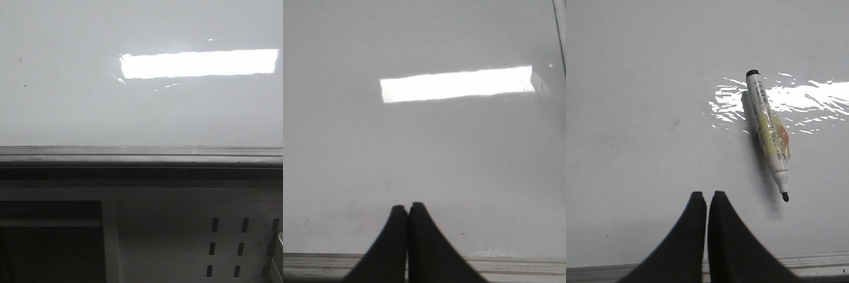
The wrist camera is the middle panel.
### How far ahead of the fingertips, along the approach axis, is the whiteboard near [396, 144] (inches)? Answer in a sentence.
Moving straight along its axis, the tool tip reaches the level of the whiteboard near [396, 144] after 6in.

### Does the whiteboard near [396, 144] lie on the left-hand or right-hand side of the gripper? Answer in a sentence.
The whiteboard near [396, 144] lies to the gripper's left.

